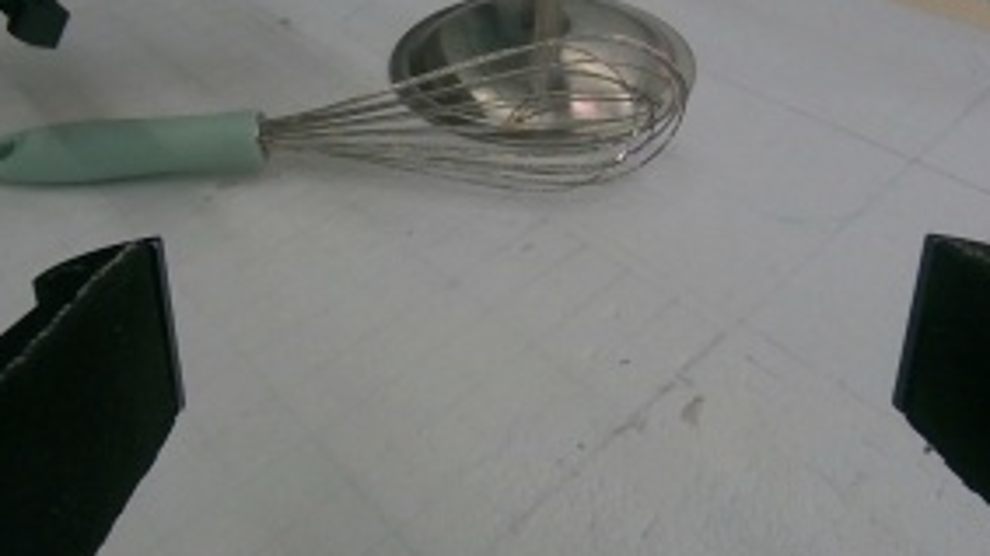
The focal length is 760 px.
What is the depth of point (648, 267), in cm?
26.7
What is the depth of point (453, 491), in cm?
20.7
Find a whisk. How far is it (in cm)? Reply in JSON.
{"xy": [550, 113], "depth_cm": 33.4}
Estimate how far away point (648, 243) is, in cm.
27.6
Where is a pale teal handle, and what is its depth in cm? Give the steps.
Position in the image: (96, 152)
Opposite edges: (114, 119), (118, 179)
Span in pixels = √((118 − 114)² + (179 − 119)²) = 60 px
True span ≈ 2.4 cm
Depth = focal length × true span ÷ span in pixels = 760 × 2.4 ÷ 60 = 30.4 cm
